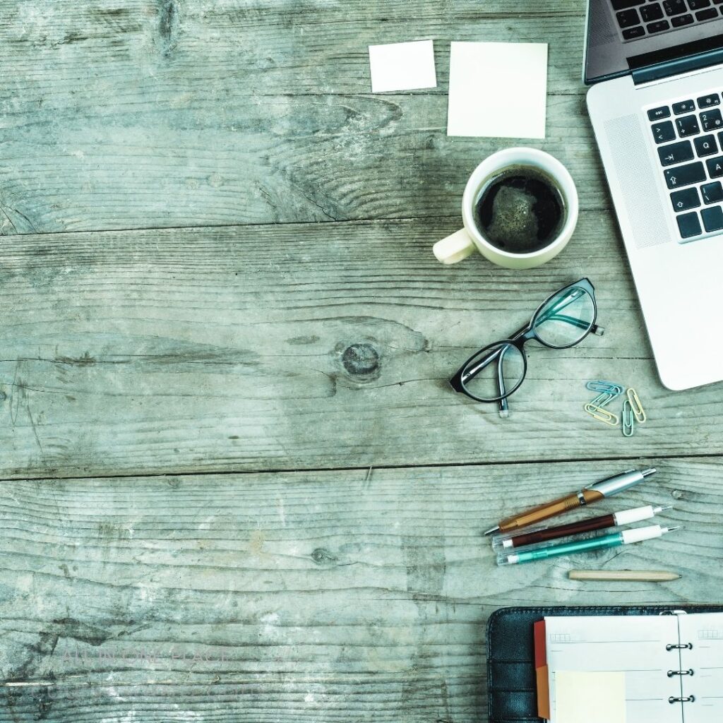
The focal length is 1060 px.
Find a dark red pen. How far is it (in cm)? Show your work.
Position in the image: (576, 528)
Opposite edges: (492, 545), (670, 506)
Size in the image = √((670 − 492)² + (545 − 506)²) = 182 px
Physical size ≈ 14.0 cm
Distance = focal length × physical size ÷ size in the image = 1060 × 14.0 ÷ 182 = 81.5 cm
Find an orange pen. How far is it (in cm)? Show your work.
Position in the image: (574, 500)
Opposite edges: (486, 534), (654, 470)
Size in the image = √((654 − 486)² + (534 − 470)²) = 180 px
Physical size ≈ 13.8 cm
Distance = focal length × physical size ÷ size in the image = 1060 × 13.8 ÷ 180 = 81.3 cm
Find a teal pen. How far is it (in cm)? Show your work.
Position in the image: (585, 545)
Opposite edges: (498, 561), (680, 528)
Size in the image = √((680 − 498)² + (561 − 528)²) = 185 px
Physical size ≈ 14.2 cm
Distance = focal length × physical size ÷ size in the image = 1060 × 14.2 ÷ 185 = 81.4 cm
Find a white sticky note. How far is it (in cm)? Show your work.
Position in the image: (498, 90)
Opposite edges: (448, 107), (546, 72)
Size in the image = √((546 − 448)² + (107 − 72)²) = 104 px
Physical size ≈ 8.3 cm
Distance = focal length × physical size ÷ size in the image = 1060 × 8.3 ÷ 104 = 84.6 cm
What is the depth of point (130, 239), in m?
0.860
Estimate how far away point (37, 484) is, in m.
0.849
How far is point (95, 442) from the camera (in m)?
0.848
